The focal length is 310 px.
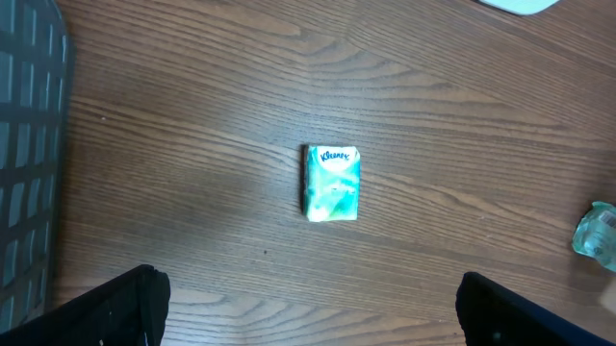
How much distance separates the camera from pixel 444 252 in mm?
380

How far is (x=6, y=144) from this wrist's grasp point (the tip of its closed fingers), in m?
0.188

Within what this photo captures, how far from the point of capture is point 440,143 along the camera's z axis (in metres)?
0.365

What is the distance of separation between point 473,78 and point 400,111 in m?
0.103

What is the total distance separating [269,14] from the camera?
307 mm

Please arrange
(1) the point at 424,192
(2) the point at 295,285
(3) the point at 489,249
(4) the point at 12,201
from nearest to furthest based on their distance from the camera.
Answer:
(4) the point at 12,201 < (2) the point at 295,285 < (1) the point at 424,192 < (3) the point at 489,249

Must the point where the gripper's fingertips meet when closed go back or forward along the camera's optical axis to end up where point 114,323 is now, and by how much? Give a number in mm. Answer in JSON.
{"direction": "back", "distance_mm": 21}

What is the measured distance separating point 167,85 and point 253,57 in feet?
0.280

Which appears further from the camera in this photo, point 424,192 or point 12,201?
point 424,192

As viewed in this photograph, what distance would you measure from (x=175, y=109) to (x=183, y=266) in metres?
0.155

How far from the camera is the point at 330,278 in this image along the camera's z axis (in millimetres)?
348

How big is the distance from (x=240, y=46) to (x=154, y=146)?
0.415 ft

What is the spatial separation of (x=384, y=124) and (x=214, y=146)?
18.3 cm

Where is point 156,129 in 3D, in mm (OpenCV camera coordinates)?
(-145, -42, 293)

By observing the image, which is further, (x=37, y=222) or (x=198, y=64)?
(x=198, y=64)

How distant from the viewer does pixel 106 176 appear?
287mm

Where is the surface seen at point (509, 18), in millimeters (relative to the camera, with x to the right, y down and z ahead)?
(240, -187, 373)

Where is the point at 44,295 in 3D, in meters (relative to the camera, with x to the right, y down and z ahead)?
(-0.232, 0.106, 0.270)

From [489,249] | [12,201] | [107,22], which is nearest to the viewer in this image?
[12,201]

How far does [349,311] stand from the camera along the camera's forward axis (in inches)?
14.08

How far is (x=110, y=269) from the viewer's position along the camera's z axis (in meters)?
0.295

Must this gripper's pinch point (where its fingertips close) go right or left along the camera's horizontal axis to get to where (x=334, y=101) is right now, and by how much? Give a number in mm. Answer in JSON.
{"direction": "right", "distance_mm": 27}

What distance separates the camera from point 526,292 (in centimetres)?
41.7

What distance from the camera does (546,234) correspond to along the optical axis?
0.416 m

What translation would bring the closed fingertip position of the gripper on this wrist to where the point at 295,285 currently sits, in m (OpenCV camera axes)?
(-0.016, 0.088, 0.244)

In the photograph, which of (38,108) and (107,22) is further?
(107,22)

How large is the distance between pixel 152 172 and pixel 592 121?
0.548 m
